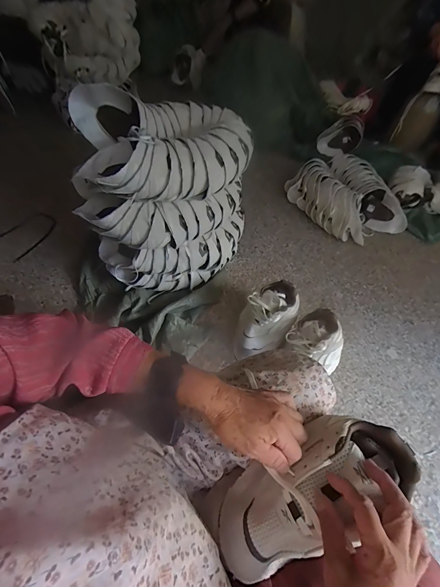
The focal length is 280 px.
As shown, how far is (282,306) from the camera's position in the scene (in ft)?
2.62

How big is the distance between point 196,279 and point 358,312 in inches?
23.13

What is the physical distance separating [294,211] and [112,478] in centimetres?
123.4

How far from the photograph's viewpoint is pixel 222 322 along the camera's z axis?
0.96 m

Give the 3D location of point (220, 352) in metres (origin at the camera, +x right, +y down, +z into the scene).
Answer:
(0.002, 0.188, 0.891)

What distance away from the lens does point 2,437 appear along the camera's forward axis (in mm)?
209

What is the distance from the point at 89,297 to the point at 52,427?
0.77 m

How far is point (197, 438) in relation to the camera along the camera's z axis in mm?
355

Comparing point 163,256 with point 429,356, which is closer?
point 163,256

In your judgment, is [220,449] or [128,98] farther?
[128,98]

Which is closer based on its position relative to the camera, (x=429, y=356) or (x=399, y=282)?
(x=429, y=356)

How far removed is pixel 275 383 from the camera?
397 mm

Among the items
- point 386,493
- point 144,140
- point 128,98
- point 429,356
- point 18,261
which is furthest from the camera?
point 18,261

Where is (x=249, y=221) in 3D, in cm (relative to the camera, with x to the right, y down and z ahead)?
(13.0, -31.4, 121.4)

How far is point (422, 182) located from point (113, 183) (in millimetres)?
1372

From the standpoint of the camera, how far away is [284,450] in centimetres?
31.1

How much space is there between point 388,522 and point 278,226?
1091 millimetres

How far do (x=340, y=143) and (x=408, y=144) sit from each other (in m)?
0.37

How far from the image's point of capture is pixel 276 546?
29.5cm

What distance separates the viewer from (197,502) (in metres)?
0.36

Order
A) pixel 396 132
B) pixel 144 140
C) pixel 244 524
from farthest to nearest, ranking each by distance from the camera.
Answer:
pixel 396 132
pixel 144 140
pixel 244 524

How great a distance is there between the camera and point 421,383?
86.5cm

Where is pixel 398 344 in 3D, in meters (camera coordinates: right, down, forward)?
(0.600, 0.171, 0.932)
